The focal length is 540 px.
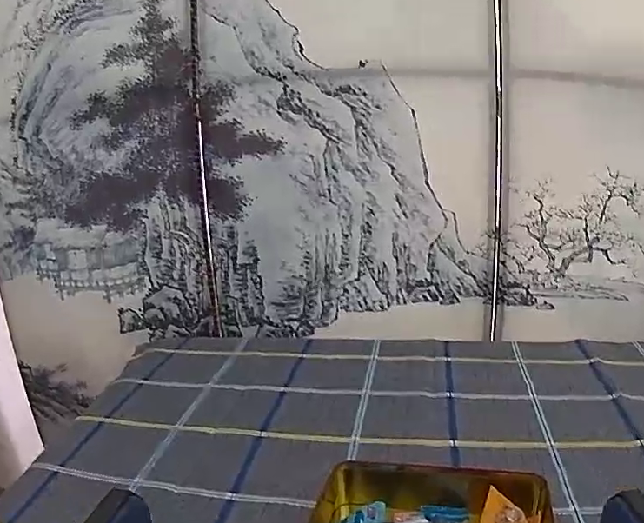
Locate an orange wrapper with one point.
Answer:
(506,514)

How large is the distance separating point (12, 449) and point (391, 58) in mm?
1144

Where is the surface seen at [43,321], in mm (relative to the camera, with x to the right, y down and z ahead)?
(-581, 104, 1000)

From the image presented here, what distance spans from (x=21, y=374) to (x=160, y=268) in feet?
1.476

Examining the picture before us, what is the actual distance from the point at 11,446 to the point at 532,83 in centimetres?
130.8

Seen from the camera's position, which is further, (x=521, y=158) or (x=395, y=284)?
(x=395, y=284)

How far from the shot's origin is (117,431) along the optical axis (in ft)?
1.896

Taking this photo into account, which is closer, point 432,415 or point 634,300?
point 432,415

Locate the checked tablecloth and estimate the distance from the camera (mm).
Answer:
[467, 410], 585 mm

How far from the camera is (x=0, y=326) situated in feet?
3.316

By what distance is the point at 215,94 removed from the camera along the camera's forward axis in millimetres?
860

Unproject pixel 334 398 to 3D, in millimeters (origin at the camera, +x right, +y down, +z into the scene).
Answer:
(14, 166, 638)

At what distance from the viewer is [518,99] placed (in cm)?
82.2

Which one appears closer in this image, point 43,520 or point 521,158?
point 43,520

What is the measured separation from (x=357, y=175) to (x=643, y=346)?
1.781 feet

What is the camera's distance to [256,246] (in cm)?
92.2

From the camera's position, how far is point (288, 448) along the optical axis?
534mm

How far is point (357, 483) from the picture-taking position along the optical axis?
42.0cm

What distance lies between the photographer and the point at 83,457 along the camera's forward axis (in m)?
0.525
